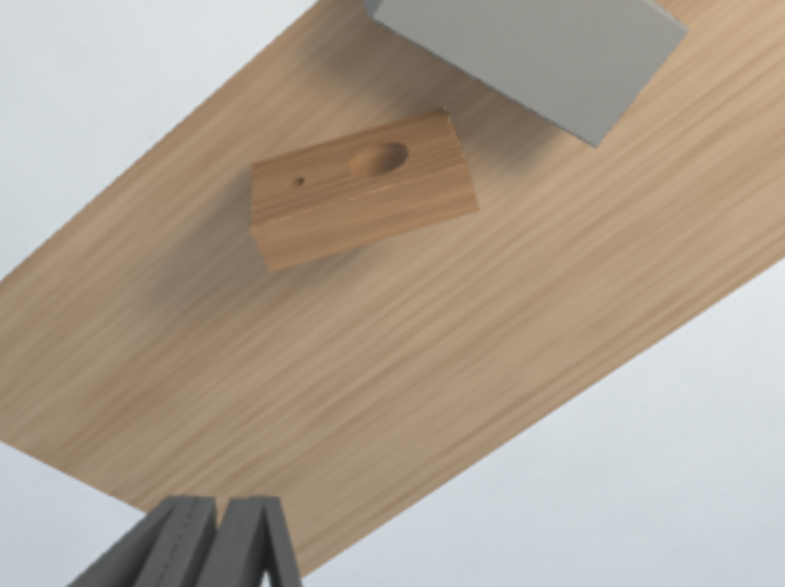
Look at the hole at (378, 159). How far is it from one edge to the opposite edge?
~0.02 m

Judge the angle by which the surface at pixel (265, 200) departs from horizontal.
~90°

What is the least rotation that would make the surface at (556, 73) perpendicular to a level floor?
~90°

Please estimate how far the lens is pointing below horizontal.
~51°

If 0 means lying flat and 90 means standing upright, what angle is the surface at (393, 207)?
~0°

